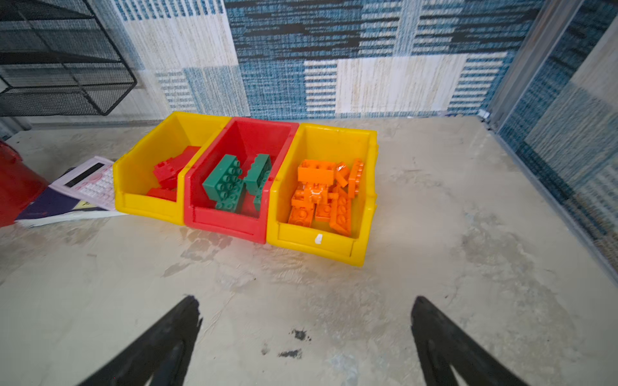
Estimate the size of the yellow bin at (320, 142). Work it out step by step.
Physical size ≈ 17.9 cm
Opposite edges: (311, 253), (337, 128)
Size in pixels = √((337 - 311)² + (253 - 128)²) = 128 px
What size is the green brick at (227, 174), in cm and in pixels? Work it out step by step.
Physical size ≈ 6.6 cm
Opposite edges: (209, 198), (238, 161)
Size in pixels = √((238 - 209)² + (198 - 161)²) = 47 px
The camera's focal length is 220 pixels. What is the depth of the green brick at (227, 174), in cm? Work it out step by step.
Distance from the camera = focal length · physical size / size in pixels = 220 · 6.6 / 47 = 30.9 cm
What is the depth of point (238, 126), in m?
0.37
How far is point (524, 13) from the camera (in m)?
0.38
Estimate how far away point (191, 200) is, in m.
0.29
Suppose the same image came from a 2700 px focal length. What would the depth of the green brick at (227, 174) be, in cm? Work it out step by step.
Distance from the camera = focal length · physical size / size in pixels = 2700 · 6.6 / 47 = 379.1 cm
